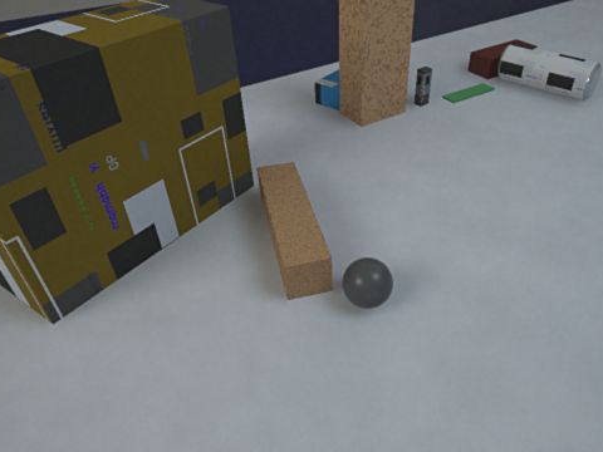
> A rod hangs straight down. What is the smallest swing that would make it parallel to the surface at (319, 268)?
0°.
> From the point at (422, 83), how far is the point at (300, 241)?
359 mm.
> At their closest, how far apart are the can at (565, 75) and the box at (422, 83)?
135 mm.
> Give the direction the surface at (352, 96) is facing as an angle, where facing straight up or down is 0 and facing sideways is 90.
90°.
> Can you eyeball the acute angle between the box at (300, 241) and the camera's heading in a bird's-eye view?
9°.
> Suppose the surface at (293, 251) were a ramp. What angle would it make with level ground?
0°.
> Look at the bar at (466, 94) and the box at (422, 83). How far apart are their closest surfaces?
30 mm.
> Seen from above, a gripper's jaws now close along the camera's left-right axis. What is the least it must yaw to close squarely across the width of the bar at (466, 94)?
63°.
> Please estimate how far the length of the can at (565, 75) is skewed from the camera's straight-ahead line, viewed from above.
44°.
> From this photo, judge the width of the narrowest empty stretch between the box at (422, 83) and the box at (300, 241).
259 mm.
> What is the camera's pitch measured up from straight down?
51°.
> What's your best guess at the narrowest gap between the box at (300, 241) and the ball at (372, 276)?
10 mm.
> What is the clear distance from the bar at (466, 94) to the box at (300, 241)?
299 mm.
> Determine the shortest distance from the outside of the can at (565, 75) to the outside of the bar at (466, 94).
26 mm.
